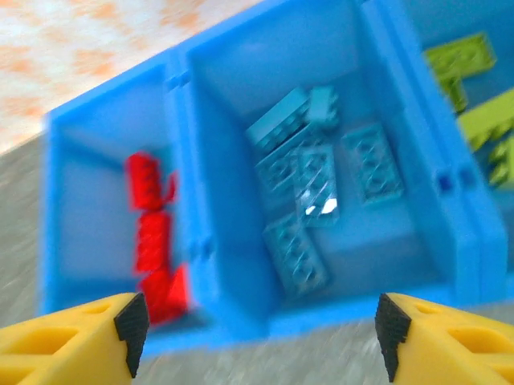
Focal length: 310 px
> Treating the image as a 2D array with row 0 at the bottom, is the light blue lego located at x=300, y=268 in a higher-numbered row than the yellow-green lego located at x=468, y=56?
no
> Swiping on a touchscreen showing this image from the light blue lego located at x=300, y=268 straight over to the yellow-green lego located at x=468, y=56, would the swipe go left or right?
right
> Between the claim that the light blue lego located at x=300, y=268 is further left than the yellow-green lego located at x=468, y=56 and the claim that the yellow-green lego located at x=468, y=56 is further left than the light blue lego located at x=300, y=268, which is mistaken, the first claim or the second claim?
the second claim
